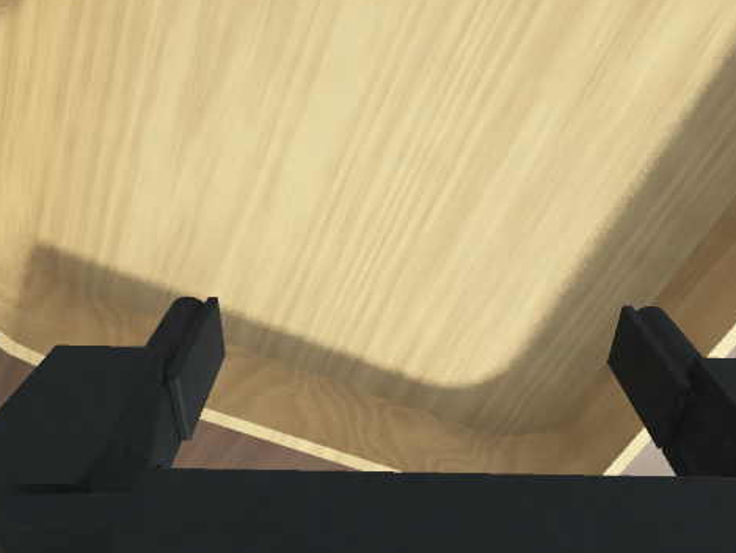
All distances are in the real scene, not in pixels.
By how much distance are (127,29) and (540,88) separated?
0.149 m

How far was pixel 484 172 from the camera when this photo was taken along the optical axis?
21.6cm

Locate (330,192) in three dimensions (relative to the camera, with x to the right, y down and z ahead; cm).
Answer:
(-1.5, -3.4, 22.1)

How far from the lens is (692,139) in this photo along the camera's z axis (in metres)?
0.208

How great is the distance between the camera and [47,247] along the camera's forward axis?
23.5cm

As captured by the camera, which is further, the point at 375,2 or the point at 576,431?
the point at 576,431

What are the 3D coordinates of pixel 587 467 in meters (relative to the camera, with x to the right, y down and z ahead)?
(0.097, 0.084, 0.241)

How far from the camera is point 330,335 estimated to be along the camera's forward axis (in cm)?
25.3

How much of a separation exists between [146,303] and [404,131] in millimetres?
136

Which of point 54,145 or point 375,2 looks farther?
point 54,145

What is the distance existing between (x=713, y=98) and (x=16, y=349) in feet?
0.898

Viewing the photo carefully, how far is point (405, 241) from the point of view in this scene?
23.0cm

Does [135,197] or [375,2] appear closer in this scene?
[375,2]

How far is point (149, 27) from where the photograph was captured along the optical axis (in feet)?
0.637

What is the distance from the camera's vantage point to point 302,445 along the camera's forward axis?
8.91 inches

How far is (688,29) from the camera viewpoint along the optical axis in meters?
0.190

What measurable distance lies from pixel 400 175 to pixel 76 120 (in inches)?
4.90

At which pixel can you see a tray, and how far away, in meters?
[405, 195], 0.221 meters
